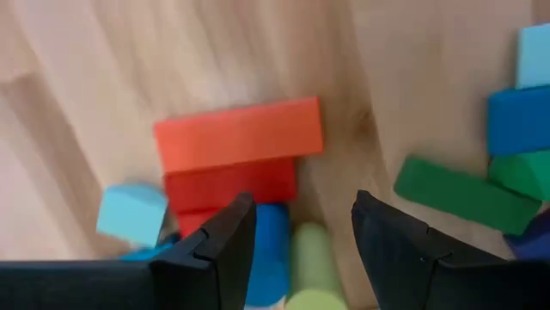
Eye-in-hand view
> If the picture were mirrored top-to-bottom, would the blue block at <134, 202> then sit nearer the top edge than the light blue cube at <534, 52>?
Yes.
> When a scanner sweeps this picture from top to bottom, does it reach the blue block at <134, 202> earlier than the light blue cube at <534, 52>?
No.
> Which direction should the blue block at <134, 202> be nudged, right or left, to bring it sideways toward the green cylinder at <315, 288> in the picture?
Right.
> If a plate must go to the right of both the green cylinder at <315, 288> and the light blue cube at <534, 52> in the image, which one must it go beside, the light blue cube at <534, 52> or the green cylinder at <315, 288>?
The light blue cube.
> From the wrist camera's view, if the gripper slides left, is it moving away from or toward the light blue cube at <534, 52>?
Away from.
